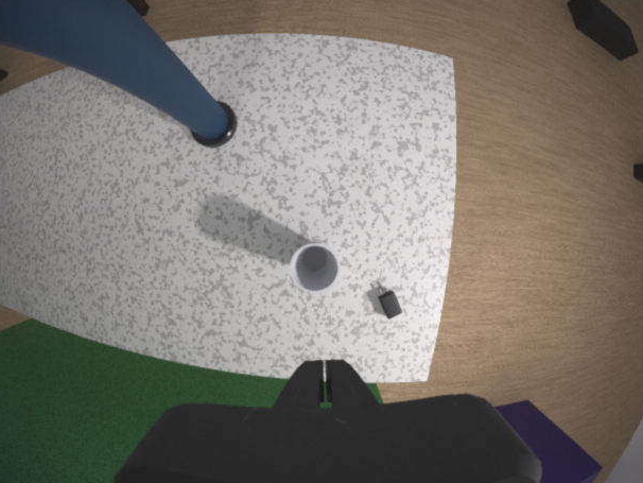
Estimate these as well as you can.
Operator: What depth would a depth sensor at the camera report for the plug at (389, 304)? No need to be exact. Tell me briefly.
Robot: Roughly 0.51 m from the viewpoint.
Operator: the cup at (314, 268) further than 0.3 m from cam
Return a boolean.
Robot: True
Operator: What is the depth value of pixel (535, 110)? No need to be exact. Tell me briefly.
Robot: About 1.24 m from the camera.
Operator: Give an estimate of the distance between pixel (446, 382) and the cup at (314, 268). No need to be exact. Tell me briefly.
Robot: That's roughly 1.29 m.
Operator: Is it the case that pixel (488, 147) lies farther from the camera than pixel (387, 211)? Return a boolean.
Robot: True
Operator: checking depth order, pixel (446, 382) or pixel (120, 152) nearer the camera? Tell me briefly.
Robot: Should be pixel (120, 152).
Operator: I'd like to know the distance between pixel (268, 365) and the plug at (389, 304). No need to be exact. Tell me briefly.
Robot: Roughly 0.26 m.
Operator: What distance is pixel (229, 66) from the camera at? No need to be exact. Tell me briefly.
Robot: About 0.49 m from the camera.
